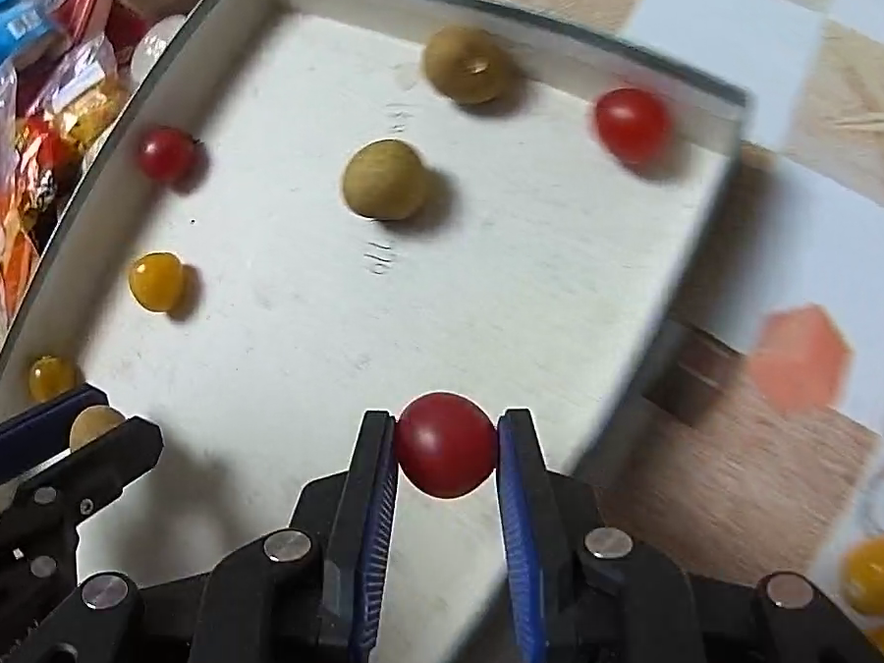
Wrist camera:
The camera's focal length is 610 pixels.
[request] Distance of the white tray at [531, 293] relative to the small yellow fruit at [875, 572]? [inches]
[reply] 5.1 inches.
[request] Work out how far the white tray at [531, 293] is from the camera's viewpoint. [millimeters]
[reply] 176 millimeters.
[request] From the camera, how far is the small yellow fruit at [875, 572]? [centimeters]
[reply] 11.4 centimeters.
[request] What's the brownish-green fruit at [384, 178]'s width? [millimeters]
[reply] 26 millimeters.
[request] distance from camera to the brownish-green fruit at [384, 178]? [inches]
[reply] 6.9 inches.
